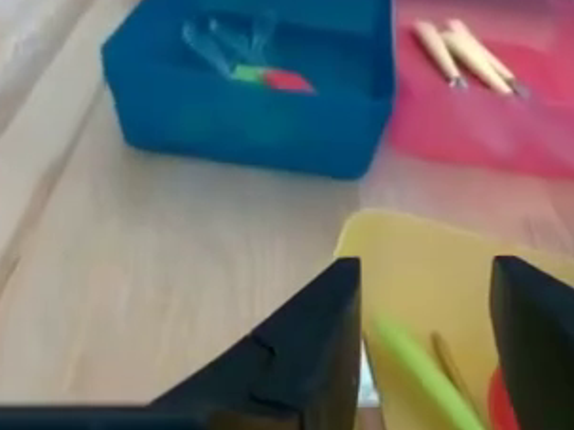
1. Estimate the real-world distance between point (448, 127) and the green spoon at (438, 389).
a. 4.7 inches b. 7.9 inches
b
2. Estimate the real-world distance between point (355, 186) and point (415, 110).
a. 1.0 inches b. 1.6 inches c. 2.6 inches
c
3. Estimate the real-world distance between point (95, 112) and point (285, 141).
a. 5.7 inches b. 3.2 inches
a
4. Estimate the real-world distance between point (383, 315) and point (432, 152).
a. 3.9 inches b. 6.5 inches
b
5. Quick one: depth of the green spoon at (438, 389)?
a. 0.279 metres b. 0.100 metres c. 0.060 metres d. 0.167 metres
a
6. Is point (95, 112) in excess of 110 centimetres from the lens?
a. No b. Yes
a
